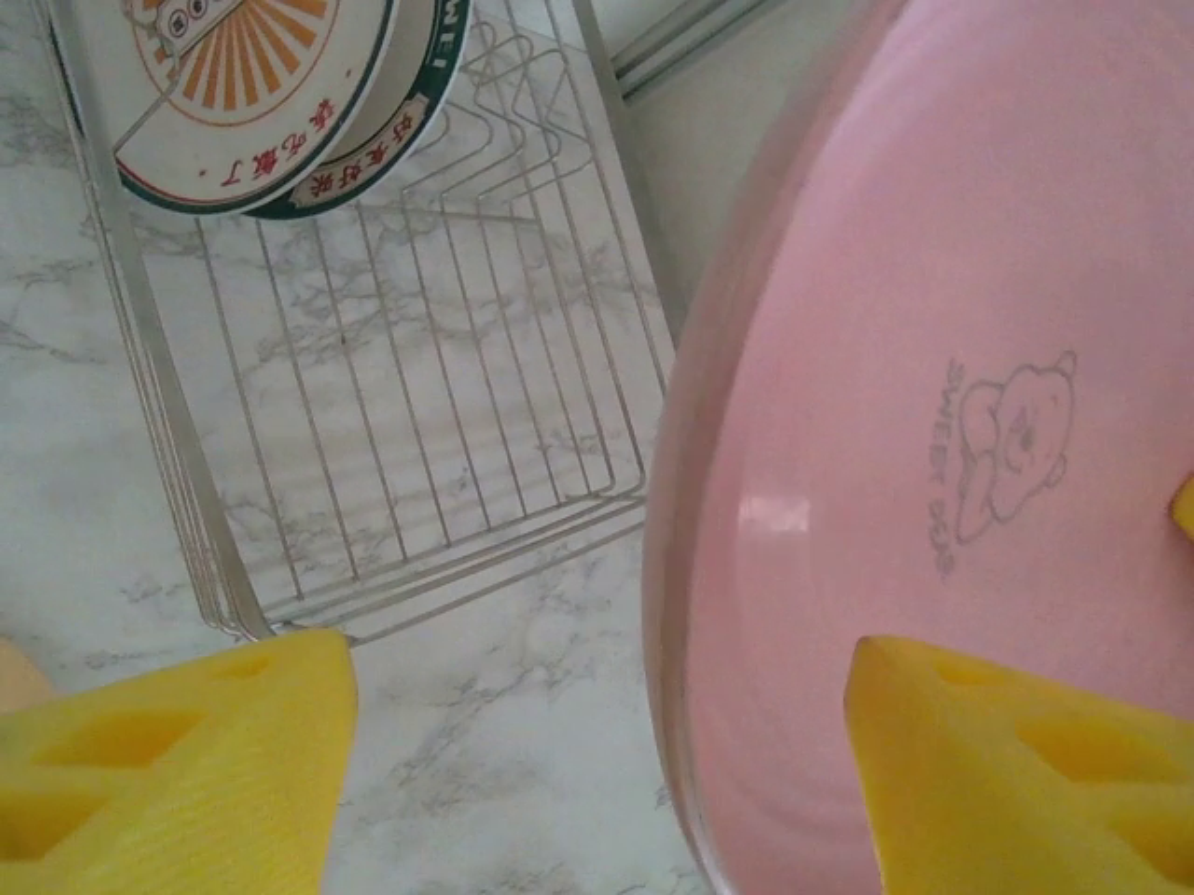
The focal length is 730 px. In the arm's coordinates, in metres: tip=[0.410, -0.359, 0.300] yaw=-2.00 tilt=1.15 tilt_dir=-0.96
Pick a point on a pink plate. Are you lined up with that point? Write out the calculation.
Pink plate: pixel (946, 446)
Going straight down, the gripper lands at: (602, 671)
Gap right in the image: about 0.061 m
Gap up in the image: about 0.042 m
Image right, in the arm's axes = (cos(yaw), sin(yaw)) = (cos(-2.00), sin(-2.00)) = (-0.416, -0.909)
Image up, in the arm's axes = (-sin(yaw), cos(yaw)) = (0.909, -0.416)
Move = gap right * image right + gap up * image up = 0.061 * (-0.416, -0.909) + 0.042 * (0.909, -0.416) = (0.013, -0.073) m
Target = tip + move = (0.410, -0.359) + (0.013, -0.073) = (0.423, -0.432) m
Length of the move = sqrt(0.013^2 + (-0.073)^2) = 0.074 m
Lined up (within 0.02 m)? 0.074 >= 0.02, so no
